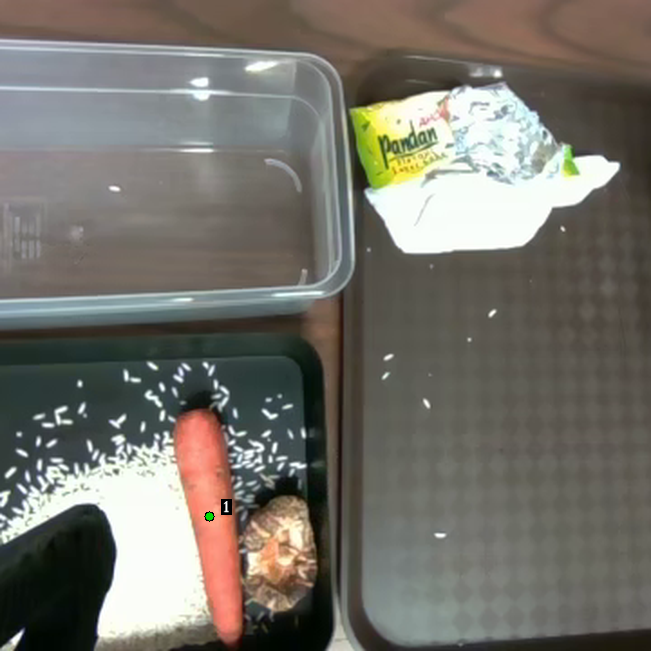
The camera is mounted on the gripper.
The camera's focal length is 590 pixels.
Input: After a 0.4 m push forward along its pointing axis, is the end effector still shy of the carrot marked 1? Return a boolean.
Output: False
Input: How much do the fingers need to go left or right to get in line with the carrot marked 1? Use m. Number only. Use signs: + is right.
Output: -0.102
